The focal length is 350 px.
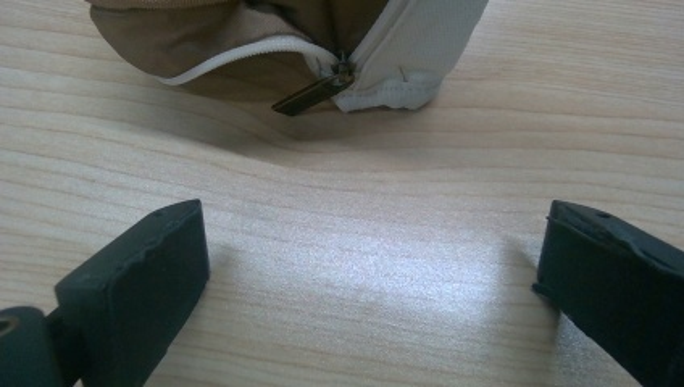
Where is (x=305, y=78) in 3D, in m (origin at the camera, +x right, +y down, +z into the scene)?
(-0.013, -0.042, 0.127)

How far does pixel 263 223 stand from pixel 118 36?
0.224ft

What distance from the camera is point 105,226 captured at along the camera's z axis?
10.5 centimetres

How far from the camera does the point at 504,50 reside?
5.32 inches

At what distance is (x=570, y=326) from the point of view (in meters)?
0.09

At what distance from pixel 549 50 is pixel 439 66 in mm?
61

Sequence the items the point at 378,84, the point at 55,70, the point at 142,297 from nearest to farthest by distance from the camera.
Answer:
the point at 142,297 → the point at 378,84 → the point at 55,70

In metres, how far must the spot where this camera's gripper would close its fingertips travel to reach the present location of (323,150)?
0.03

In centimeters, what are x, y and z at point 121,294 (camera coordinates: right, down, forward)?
(-3.6, 1.6, 5.7)

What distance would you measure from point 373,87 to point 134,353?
0.09m

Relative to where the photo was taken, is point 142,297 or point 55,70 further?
point 55,70

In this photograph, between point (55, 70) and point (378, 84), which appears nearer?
point (378, 84)

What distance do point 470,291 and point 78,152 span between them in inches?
5.17

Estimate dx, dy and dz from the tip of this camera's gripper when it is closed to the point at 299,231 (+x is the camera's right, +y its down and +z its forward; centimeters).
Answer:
(-2.1, 0.5, -0.9)

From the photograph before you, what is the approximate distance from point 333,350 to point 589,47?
147mm

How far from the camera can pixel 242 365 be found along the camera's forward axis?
0.09 m

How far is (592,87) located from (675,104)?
28 millimetres

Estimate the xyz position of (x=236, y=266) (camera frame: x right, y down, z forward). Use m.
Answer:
(-0.030, 0.021, 0.099)

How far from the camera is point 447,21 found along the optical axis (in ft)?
0.29

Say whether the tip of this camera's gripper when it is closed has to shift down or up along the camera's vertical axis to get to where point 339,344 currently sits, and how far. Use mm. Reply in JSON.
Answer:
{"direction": "down", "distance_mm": 33}

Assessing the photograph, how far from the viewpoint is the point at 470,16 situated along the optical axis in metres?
0.09

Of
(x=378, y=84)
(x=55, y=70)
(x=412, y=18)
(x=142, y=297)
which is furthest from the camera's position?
(x=55, y=70)

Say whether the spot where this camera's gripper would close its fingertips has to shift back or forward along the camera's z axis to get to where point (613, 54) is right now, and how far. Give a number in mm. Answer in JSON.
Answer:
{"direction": "forward", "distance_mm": 22}

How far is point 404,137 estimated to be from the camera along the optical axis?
0.12 m

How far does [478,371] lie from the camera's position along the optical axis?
88 mm

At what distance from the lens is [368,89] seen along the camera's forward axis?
11.2cm
